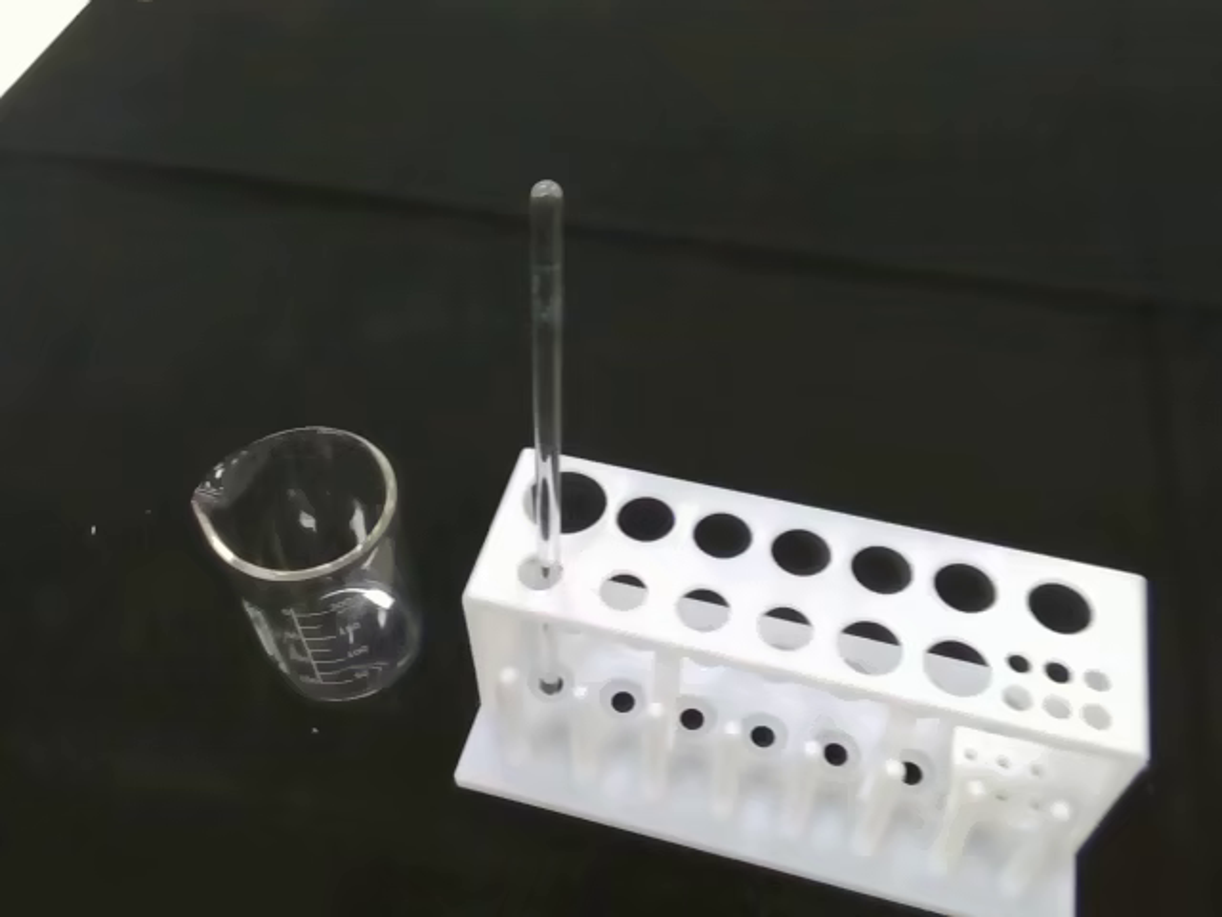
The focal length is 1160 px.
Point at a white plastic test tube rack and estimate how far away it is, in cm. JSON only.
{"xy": [757, 707], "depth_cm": 46.6}
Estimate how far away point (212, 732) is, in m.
0.465
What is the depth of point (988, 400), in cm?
58.1
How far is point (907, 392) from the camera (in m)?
0.584
